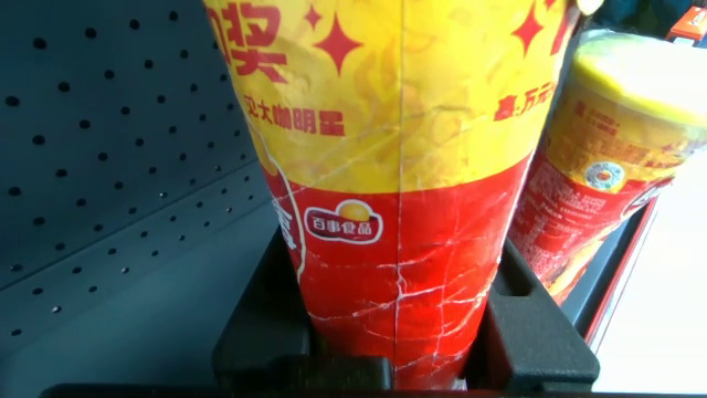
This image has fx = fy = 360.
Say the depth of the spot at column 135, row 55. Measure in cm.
I'd estimate 22.4 cm.
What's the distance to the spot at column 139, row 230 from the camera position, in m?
That's 0.282 m.
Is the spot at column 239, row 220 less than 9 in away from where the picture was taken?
no
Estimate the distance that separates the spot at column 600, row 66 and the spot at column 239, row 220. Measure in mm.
Somewhere around 310 mm.
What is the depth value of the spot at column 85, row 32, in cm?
Roughly 20.0 cm from the viewpoint.
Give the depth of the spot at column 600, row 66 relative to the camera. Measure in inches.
That's 5.7 in.
